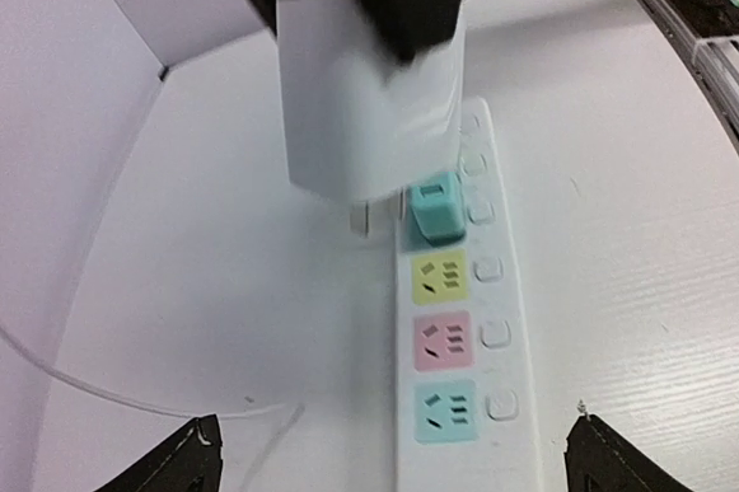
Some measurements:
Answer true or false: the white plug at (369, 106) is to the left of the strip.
true
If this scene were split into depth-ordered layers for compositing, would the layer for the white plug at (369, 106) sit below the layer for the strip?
no
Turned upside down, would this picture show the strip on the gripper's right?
no
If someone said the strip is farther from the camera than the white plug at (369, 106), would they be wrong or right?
right
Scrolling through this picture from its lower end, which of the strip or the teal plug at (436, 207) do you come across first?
the strip
